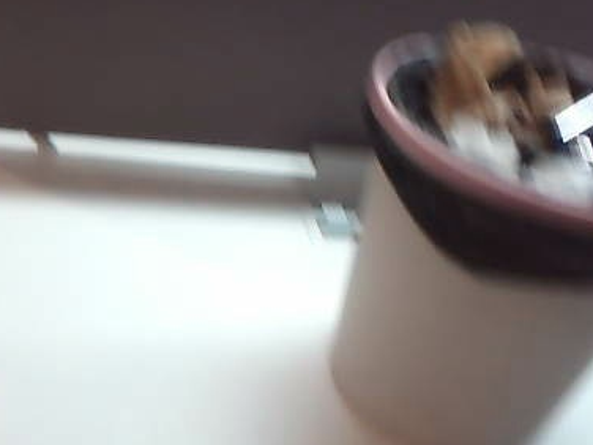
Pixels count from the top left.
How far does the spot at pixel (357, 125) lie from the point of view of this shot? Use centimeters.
86.2 cm.

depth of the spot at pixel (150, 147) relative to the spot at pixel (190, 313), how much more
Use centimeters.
23.6 cm.

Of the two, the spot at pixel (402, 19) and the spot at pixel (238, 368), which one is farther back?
The spot at pixel (402, 19).

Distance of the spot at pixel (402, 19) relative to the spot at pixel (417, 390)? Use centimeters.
43.6 cm.

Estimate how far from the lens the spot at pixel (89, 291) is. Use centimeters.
63.9 cm.

